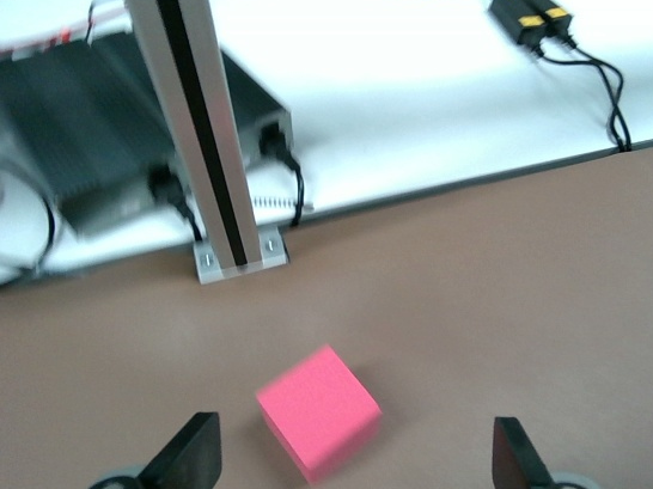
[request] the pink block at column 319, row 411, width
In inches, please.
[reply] Approx. 2.5 inches
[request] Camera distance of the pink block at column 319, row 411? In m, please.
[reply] Approx. 0.305 metres
